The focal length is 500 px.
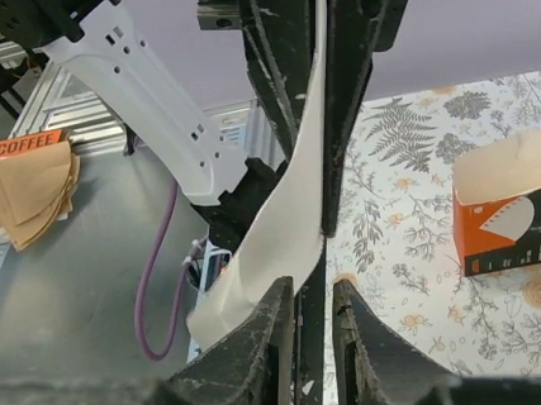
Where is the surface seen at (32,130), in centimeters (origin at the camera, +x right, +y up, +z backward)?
(-45.1, 13.5, -99.9)

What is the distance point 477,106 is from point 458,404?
71.1 cm

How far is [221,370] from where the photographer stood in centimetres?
8.2

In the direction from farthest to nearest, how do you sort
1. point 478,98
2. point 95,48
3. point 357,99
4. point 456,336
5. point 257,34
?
point 478,98
point 456,336
point 95,48
point 257,34
point 357,99

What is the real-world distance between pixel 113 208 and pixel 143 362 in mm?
278

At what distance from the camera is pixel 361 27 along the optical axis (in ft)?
0.481

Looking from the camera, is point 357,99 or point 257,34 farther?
point 257,34

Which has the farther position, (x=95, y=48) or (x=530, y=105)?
(x=530, y=105)

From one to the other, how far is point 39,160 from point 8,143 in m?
0.105

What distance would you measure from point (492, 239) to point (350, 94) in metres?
0.375

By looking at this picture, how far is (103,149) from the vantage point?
88.5 centimetres

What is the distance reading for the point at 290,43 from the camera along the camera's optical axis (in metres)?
0.151

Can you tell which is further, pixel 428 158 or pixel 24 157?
pixel 24 157

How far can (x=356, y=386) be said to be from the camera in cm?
7.3

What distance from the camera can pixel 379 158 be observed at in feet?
2.197

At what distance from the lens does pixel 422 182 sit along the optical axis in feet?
2.036

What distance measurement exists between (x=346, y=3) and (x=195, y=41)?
0.659m

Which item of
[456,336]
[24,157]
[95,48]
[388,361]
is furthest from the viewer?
[24,157]

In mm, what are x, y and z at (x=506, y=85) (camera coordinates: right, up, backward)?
(333, 166, -679)

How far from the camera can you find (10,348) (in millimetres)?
668

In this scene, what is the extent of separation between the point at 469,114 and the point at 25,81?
1.480 meters

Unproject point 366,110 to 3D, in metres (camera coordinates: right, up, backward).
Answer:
(0.144, 0.136, -0.738)

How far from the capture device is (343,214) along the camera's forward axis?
63.0 centimetres
